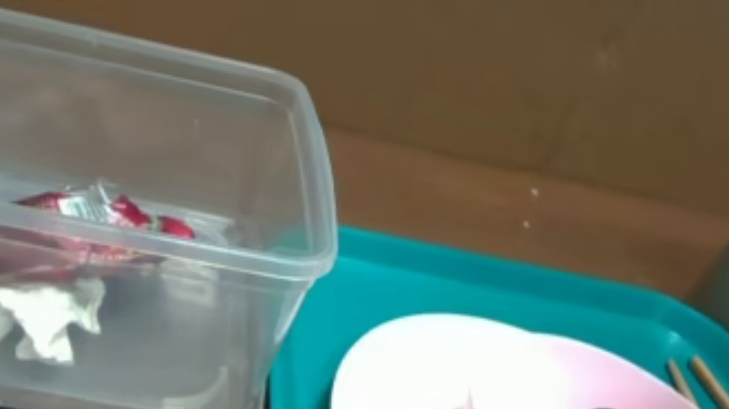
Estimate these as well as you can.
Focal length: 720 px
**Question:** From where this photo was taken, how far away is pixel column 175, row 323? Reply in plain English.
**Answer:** It's 268 mm away.

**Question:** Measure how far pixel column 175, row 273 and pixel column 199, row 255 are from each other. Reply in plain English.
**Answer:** I get 13 mm.

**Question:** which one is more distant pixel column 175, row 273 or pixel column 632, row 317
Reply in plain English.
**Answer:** Pixel column 632, row 317 is deeper.

